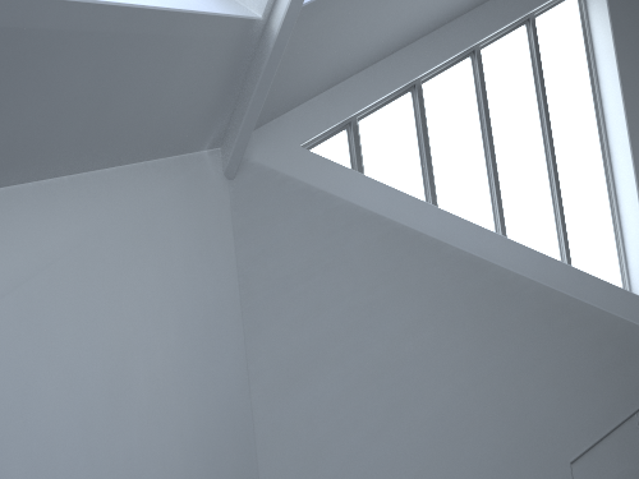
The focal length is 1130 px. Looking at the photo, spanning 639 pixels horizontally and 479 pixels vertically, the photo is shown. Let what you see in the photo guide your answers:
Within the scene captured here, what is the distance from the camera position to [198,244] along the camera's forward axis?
14037 millimetres

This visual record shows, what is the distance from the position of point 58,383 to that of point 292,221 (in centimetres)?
595

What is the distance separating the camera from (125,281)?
39.4ft

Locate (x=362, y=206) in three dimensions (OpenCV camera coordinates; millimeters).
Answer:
(614, -472, 16341)

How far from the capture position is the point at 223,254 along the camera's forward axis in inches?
580

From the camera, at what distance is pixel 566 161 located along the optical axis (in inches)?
762

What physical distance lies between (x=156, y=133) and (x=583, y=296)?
814 cm

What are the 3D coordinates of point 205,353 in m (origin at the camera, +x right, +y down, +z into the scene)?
(-1.38, 1.38, 13.63)

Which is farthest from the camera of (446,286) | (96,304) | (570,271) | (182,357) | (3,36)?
(570,271)

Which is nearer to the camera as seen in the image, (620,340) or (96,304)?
(96,304)

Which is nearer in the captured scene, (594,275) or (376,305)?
(376,305)

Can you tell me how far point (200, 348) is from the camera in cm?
1351

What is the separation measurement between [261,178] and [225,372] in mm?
2949

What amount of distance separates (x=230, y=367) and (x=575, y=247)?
7.32 m

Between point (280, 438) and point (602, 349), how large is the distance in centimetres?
596

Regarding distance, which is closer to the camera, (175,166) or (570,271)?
(175,166)

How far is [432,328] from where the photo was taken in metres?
16.4

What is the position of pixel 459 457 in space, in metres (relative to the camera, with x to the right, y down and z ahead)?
(2.01, 3.14, 16.14)

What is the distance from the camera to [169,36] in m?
11.7

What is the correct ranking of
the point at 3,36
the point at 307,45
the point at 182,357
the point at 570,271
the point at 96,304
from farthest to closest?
the point at 570,271 → the point at 307,45 → the point at 182,357 → the point at 96,304 → the point at 3,36

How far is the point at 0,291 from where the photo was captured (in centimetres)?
975

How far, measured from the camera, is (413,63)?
17427 millimetres

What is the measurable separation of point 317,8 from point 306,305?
13.0 feet
